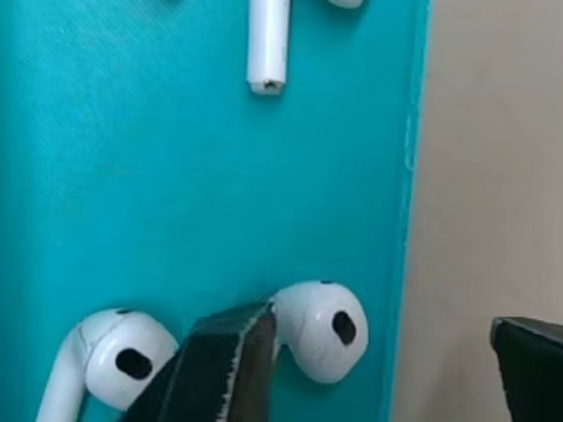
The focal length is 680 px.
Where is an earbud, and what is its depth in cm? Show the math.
Pixel: (321, 328)
Edge pixels: (312, 281), (334, 382)
Apparent size = √((334 − 312)² + (382 − 281)²) = 103 px
Actual size ≈ 1.8 cm
Distance from the camera = focal length × actual size ÷ apparent size = 680 × 1.8 ÷ 103 = 11.9 cm
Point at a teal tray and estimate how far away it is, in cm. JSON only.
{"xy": [4, 188], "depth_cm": 10.8}
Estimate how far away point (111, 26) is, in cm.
10.7
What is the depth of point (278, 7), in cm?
10.6
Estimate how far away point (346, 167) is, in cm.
11.8
